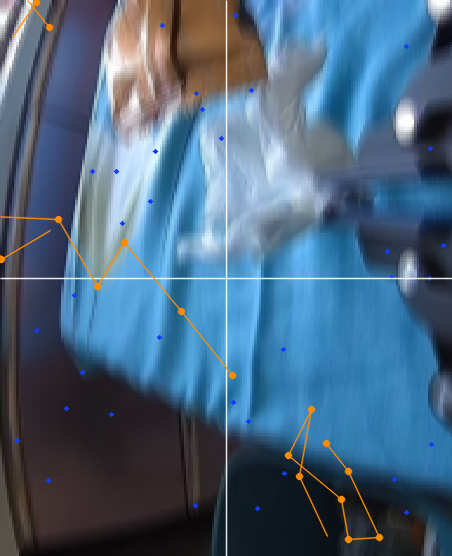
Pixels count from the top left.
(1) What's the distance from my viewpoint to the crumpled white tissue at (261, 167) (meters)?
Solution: 0.131 m
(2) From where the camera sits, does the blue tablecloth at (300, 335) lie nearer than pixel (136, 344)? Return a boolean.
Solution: true
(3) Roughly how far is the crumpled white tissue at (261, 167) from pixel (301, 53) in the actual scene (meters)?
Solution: 0.046 m
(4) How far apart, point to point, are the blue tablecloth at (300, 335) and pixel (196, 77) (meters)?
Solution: 0.134 m
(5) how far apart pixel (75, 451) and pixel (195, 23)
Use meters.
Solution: 0.611 m
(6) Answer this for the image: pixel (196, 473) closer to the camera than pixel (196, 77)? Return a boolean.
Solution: false
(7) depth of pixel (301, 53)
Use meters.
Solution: 0.126 m
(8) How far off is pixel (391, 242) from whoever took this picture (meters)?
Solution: 0.089 m
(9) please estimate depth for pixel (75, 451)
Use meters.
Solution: 0.560 m
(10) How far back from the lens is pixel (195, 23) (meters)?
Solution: 0.144 m
